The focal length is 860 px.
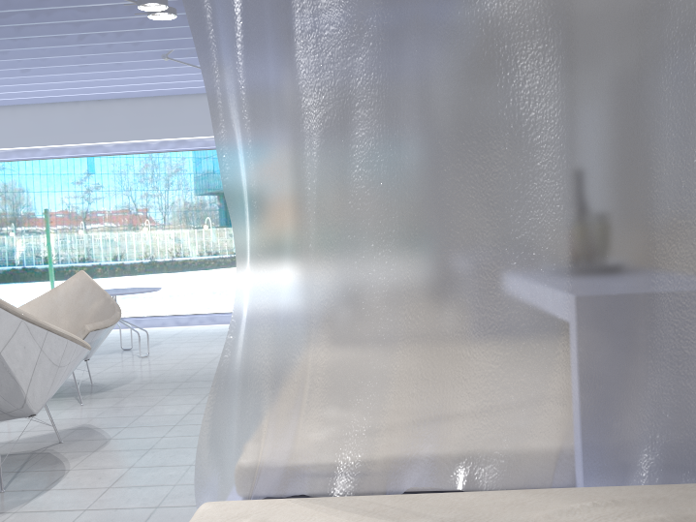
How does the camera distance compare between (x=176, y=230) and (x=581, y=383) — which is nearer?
(x=581, y=383)

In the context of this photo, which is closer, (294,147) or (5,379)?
(294,147)

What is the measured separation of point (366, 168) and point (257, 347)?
0.43 meters

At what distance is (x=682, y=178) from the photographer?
179 centimetres

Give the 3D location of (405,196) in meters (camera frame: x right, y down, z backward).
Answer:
(0.12, -0.13, -1.76)

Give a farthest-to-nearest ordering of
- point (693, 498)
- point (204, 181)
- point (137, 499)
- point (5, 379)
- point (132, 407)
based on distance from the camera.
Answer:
1. point (204, 181)
2. point (132, 407)
3. point (5, 379)
4. point (137, 499)
5. point (693, 498)

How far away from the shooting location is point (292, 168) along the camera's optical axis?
1.80m

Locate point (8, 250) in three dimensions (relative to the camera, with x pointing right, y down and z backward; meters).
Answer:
(-4.36, -0.14, -10.96)

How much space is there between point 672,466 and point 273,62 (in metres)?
1.17

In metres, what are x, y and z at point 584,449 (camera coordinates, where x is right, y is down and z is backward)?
(0.49, 0.39, -1.78)

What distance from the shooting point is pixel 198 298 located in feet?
35.7

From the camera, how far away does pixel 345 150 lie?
1.79 metres

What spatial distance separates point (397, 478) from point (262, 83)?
86 cm

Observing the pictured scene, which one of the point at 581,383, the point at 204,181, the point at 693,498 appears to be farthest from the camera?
the point at 204,181

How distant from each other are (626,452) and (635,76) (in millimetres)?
787

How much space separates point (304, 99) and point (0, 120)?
8.23 metres

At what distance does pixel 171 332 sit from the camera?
28.3ft

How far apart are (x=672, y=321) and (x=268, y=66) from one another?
99cm

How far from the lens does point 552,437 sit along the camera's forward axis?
1754 mm

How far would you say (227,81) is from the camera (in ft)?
5.96

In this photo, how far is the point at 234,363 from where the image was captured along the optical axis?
185cm

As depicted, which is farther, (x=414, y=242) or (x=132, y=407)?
(x=132, y=407)

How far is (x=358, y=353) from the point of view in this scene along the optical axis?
1799mm
